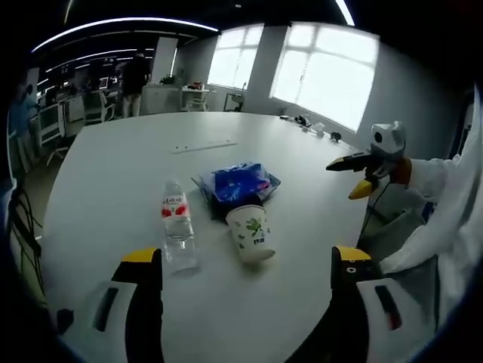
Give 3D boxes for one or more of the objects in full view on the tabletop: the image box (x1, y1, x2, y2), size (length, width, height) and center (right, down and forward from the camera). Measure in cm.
white paper cup: [226, 205, 275, 263], [8.1, 6.1, 6.4], [0.9, 9.4, 24.8] cm

